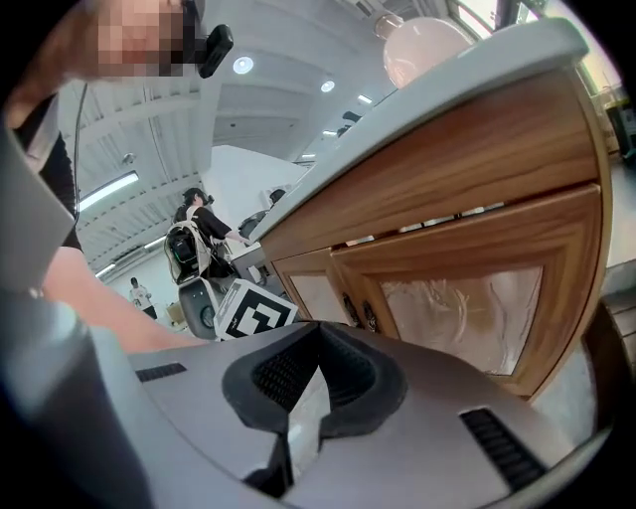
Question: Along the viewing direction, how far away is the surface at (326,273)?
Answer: 25.9 centimeters.

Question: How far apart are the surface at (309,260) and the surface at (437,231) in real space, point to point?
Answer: 21.2 centimeters.

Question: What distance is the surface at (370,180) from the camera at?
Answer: 13.5 centimeters.

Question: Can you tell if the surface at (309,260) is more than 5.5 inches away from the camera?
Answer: Yes.

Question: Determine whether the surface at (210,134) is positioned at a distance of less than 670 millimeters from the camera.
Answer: No.

